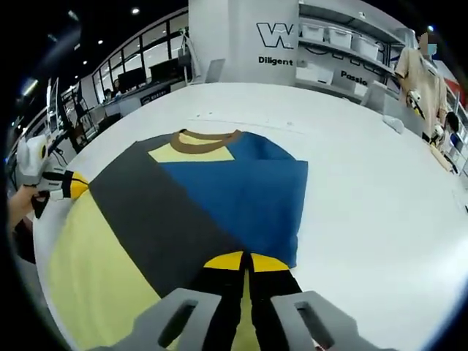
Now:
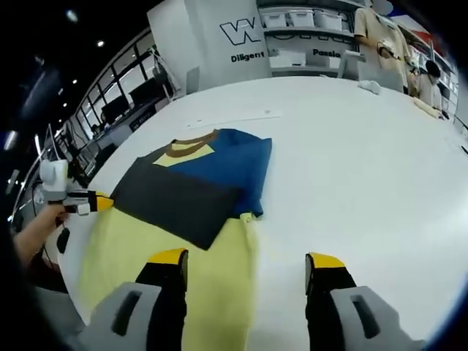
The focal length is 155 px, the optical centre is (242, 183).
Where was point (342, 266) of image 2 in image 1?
on the gripper
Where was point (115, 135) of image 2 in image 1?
[124, 106]
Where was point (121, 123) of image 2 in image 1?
[133, 95]
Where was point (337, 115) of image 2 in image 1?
[363, 149]
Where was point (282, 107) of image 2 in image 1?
[307, 124]
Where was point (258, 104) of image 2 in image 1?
[280, 112]
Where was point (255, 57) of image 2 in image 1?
[283, 63]
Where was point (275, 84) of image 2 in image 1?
[300, 95]
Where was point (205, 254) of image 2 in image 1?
hidden
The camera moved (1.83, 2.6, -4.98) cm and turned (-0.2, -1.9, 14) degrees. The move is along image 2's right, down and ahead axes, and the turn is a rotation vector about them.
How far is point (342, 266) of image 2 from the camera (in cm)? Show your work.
Same point in image 1: it moves with the camera, so can't triangulate
Depth ≈ 7.2 cm
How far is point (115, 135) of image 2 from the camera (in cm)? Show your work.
Same point in image 1: (124, 106)
Lens distortion: too large to triangulate
Depth ≈ 160.1 cm
